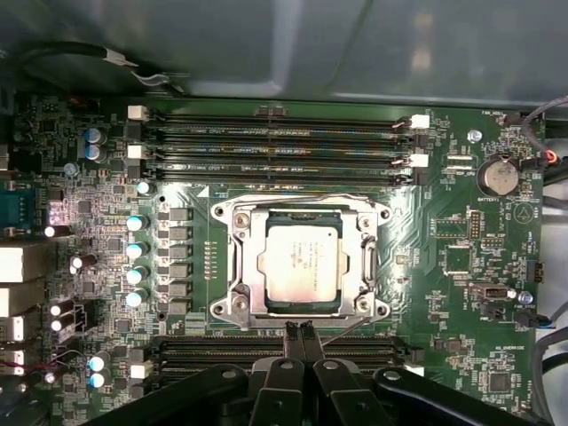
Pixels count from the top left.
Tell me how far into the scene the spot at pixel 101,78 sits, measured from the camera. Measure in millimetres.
Roughly 175 mm from the viewpoint.
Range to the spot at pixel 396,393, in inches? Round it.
Approximately 4 in.
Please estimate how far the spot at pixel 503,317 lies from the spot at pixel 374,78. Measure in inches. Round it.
The distance is about 6 in.
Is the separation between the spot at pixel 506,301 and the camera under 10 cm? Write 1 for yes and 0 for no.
0
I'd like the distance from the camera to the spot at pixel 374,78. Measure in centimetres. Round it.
The spot at pixel 374,78 sits about 17 cm away.
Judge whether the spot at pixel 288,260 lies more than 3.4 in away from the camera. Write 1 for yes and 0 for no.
1
